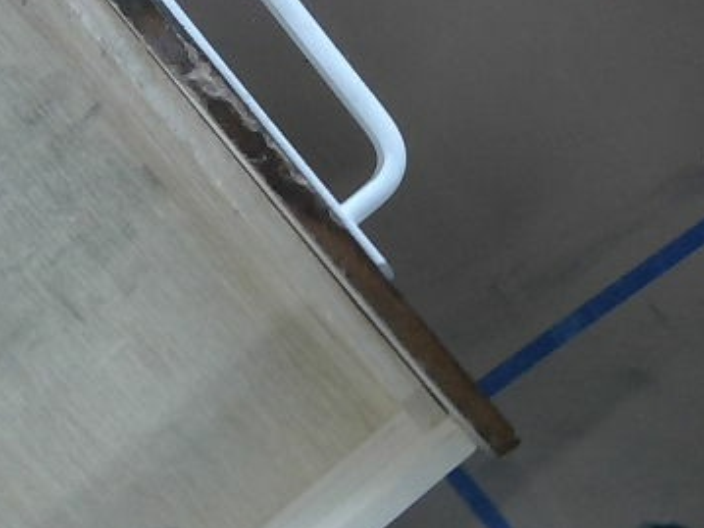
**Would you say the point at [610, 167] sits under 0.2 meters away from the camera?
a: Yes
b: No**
b

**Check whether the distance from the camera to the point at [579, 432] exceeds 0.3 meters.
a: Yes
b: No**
a

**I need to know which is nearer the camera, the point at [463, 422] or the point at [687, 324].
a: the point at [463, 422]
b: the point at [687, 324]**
a

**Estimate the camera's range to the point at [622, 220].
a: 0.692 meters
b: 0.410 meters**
b

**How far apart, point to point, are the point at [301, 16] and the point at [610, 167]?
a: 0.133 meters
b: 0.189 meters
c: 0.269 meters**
b

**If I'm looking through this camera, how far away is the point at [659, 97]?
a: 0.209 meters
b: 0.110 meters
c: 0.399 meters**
c

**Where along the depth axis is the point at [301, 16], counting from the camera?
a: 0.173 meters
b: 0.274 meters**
b

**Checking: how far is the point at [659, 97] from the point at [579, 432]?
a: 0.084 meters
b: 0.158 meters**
b

